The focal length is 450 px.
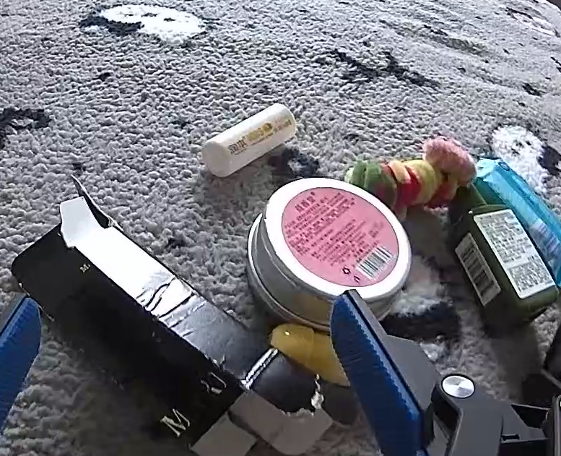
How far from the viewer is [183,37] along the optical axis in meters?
0.287

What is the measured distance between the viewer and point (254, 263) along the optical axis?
17.5cm

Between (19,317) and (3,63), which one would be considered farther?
(3,63)

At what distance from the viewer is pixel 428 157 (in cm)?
22.3

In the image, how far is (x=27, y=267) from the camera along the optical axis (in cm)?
15.4

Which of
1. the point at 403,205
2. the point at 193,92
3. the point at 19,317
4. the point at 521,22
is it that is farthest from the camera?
the point at 521,22

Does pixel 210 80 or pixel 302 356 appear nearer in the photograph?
pixel 302 356

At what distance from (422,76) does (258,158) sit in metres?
0.188

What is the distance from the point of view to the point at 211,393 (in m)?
0.146

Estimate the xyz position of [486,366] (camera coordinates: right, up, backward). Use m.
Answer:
(0.100, -0.066, -0.189)

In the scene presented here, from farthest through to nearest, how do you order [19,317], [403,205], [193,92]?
[193,92] → [403,205] → [19,317]

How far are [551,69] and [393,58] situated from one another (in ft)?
0.941

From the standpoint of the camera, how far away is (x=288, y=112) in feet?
0.753

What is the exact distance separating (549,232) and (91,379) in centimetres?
25.3

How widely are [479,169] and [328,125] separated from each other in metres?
0.101

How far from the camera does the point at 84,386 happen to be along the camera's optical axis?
0.137 metres

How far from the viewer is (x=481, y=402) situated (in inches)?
2.97

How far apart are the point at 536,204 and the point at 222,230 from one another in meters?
0.199

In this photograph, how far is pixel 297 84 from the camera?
0.283 meters

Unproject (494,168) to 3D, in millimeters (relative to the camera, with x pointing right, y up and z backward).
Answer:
(139, 34, -261)

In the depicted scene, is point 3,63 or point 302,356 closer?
point 302,356

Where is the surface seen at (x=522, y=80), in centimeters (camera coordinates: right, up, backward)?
(26.4, 14.3, -40.3)

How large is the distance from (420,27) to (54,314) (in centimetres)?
41.6
